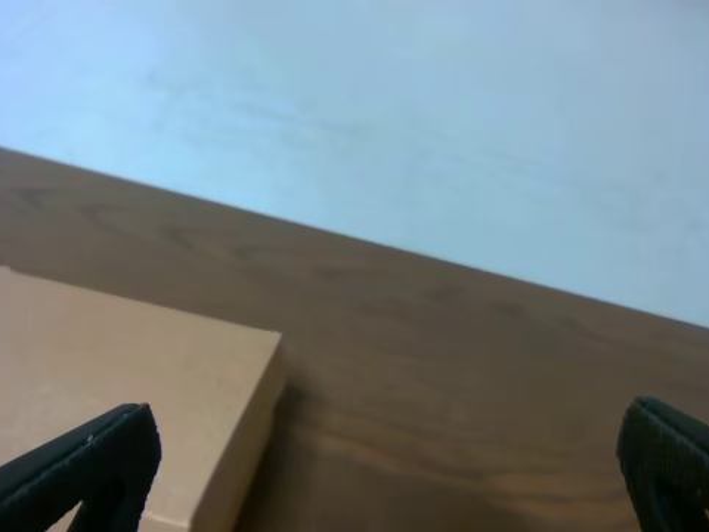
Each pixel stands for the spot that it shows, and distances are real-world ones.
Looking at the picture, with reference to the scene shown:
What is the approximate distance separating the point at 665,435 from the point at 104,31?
70.9 cm

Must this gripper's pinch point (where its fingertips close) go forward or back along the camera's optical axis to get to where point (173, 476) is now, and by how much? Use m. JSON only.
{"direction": "forward", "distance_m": 0.118}

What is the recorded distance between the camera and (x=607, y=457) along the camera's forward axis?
393 millimetres

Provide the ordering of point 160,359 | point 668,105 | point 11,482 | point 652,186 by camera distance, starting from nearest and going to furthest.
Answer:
1. point 11,482
2. point 160,359
3. point 668,105
4. point 652,186

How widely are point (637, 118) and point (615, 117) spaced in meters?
0.02

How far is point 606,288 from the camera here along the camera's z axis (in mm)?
614

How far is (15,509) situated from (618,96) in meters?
0.60

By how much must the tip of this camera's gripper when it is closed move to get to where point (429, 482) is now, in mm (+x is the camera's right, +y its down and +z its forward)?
(50, 125, 255)

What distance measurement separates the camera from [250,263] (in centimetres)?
56.1

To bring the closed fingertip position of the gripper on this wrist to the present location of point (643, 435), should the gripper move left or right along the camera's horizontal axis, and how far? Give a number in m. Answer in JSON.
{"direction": "right", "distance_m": 0.048}

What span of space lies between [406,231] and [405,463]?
0.34 metres

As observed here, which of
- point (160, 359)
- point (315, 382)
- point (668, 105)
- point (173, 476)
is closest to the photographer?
point (173, 476)

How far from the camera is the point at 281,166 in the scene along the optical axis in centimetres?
62.7

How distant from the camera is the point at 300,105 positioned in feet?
1.91

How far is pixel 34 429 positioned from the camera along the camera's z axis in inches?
8.76

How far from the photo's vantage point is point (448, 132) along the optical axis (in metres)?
0.56

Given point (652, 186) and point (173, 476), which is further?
point (652, 186)

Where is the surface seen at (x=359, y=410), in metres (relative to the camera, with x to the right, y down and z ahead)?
(0.005, 0.119, 0.398)

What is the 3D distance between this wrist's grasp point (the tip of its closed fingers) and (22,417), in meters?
0.21

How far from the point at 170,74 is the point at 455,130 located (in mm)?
358

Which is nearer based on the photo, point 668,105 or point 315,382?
point 315,382

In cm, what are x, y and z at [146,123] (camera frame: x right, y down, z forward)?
(-27.2, -18.8, 64.5)

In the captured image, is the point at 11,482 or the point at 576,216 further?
the point at 576,216

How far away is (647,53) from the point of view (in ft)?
1.59

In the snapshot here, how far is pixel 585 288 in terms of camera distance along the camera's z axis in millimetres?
621

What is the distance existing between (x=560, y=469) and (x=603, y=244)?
32.2cm

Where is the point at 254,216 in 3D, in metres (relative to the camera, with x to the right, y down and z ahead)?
(-0.133, -0.067, 0.659)
